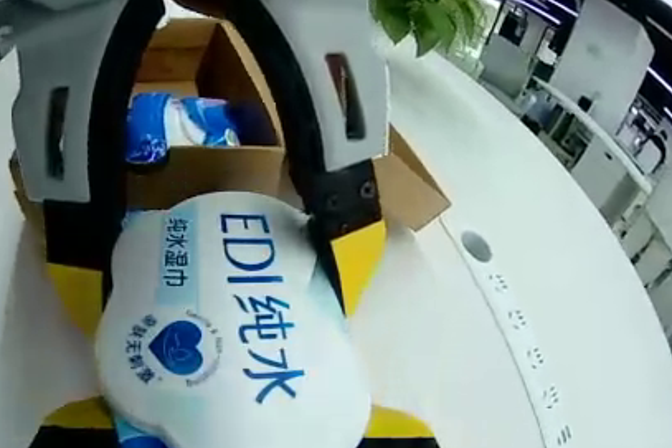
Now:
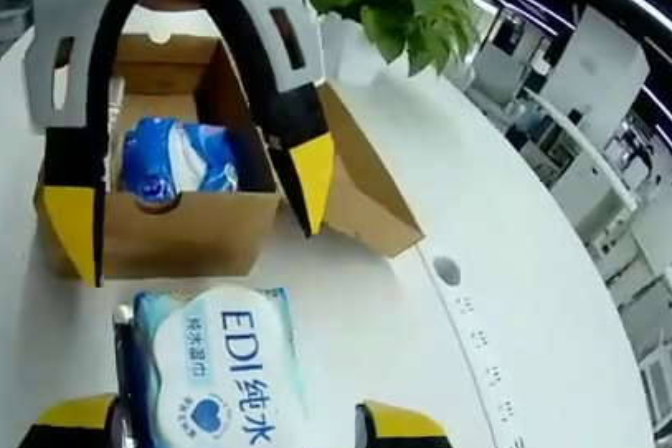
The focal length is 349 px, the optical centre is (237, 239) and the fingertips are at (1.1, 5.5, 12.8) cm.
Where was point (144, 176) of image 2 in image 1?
[136, 144]
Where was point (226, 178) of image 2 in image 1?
[225, 142]
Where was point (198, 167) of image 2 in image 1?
[196, 136]
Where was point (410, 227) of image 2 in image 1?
[433, 190]
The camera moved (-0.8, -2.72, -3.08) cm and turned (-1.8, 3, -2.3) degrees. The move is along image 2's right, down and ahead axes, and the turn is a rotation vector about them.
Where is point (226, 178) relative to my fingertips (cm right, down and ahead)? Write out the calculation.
Same point in image 1: (225, 142)
Lens distortion: small
With the camera's turn undone = (225, 142) rotated by (1.8, -3, 2.3) degrees = (211, 129)
Disparity in y = 129 − 178 = -49 px
Pixels from centre = 129 − 239 = -110 px
Depth = (focal length × move down − pixels from centre × move ahead) / disparity = (349 × (-2.72) − (-110) × (-3.08)) / (-49) = (-949.28 − 338.8) / (-49) = -1288.08 / (-49) = 26.3 cm
Right of the camera = (x − centre x) × depth / focal length = (226 − 237) × 26.3 / 349 = -0.8 cm
Down from the camera = (y − centre y) × depth / focal length = (178 − 239) × 26.3 / 349 = -4.6 cm
From the fingertips = (right, down, depth) − fingertips = (-0.8, -4.6, 26.3) − (1.1, 5.5, 12.8) = (-1.9, -10.1, 13.5) cm
Between the fingers? no
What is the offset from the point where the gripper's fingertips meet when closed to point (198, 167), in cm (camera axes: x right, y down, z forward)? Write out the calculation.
Same point in image 1: (196, 136)
Lens distortion: small
With the camera's turn undone = (196, 136) rotated by (1.8, -3, 2.3) degrees = (181, 121)
Disparity in y = 121 − 167 = -46 px
Pixels from centre = 121 − 239 = -118 px
Depth = (focal length × move down − pixels from centre × move ahead) / disparity = (349 × (-2.72) − (-118) × (-3.08)) / (-46) = (-949.28 − 363.44) / (-46) = -1312.72 / (-46) = 28.5 cm
Right of the camera = (x − centre x) × depth / focal length = (198 − 237) × 28.5 / 349 = -3.2 cm
Down from the camera = (y − centre y) × depth / focal length = (167 − 239) × 28.5 / 349 = -5.9 cm
From the fingertips = (right, down, depth) − fingertips = (-3.2, -5.9, 28.5) − (1.1, 5.5, 12.8) = (-4.3, -11.4, 15.7) cm
Between the fingers? no
